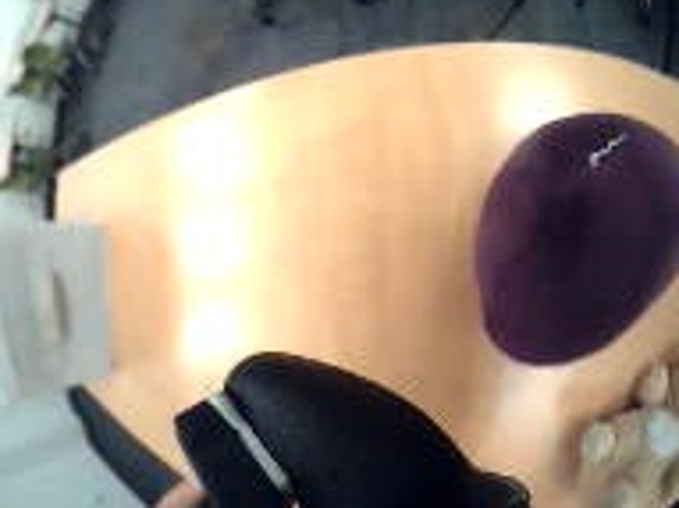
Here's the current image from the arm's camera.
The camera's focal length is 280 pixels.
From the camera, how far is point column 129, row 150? 0.271 m
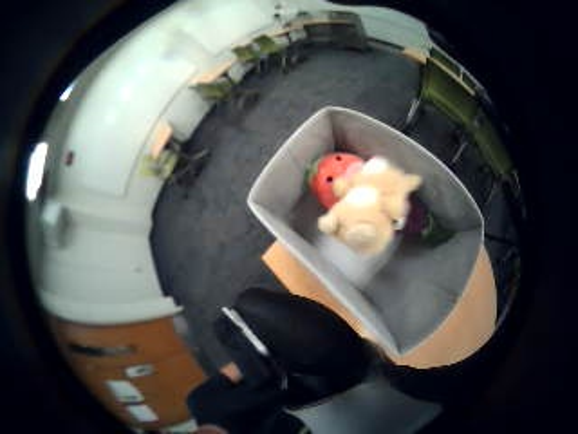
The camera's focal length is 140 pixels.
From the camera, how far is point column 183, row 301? 1.597 m
